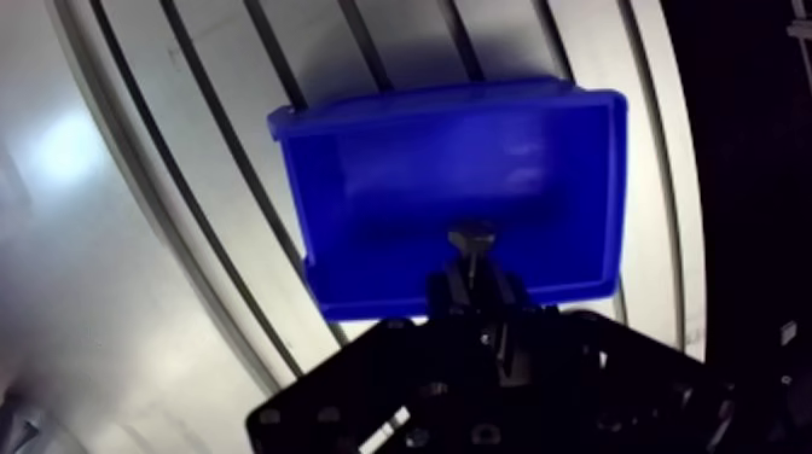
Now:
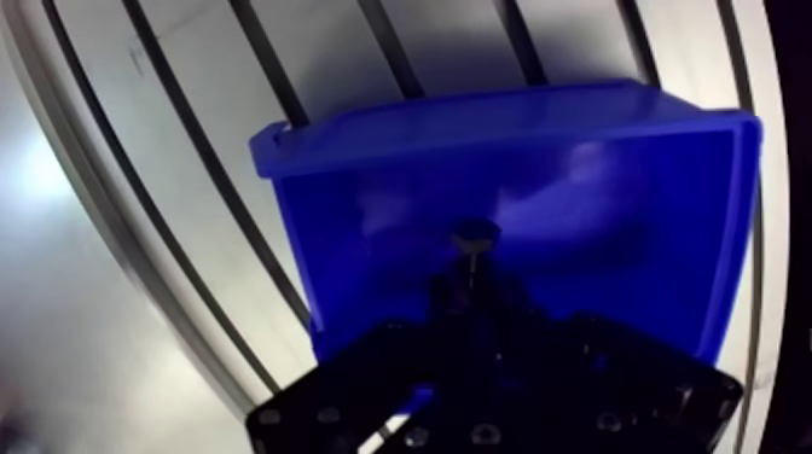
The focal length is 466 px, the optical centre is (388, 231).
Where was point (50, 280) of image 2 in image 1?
[79, 240]
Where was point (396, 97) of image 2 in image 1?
[373, 90]
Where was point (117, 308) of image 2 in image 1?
[140, 261]
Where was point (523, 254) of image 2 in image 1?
[470, 209]
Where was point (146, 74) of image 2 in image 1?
[181, 68]
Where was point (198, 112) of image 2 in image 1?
[222, 99]
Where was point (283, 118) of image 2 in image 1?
[288, 103]
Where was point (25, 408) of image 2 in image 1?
[37, 370]
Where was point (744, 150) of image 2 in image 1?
[616, 120]
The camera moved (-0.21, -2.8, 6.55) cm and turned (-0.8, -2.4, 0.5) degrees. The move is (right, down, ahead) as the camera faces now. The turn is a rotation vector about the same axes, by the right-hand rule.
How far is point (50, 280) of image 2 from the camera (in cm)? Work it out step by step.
Match in image 1: (79, 240)
Lens distortion: too large to triangulate
Depth ≈ 24.6 cm
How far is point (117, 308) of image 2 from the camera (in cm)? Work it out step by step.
Match in image 1: (140, 261)
Lens distortion: too large to triangulate
Depth ≈ 24.7 cm
